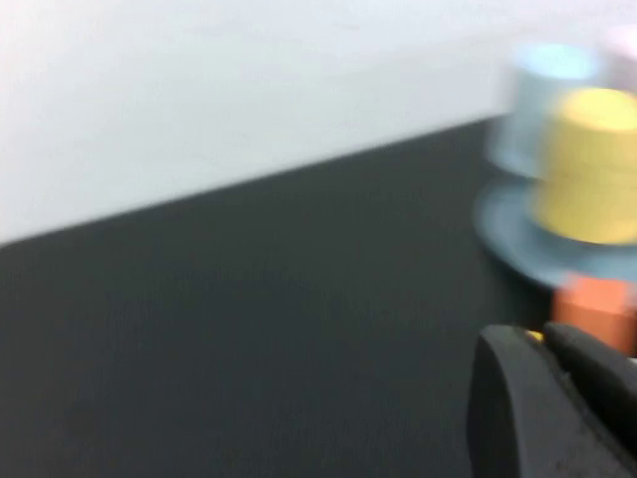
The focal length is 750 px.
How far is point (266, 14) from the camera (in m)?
0.622
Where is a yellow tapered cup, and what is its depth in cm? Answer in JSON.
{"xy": [588, 163], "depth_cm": 51.5}
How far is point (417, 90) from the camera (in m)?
0.720
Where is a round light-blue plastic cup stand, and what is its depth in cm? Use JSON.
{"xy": [507, 237], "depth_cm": 61.1}
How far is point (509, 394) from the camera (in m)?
0.094
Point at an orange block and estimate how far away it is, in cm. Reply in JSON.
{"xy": [594, 311], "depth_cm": 50.5}
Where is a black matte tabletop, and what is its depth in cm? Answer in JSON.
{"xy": [219, 318], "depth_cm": 55.6}
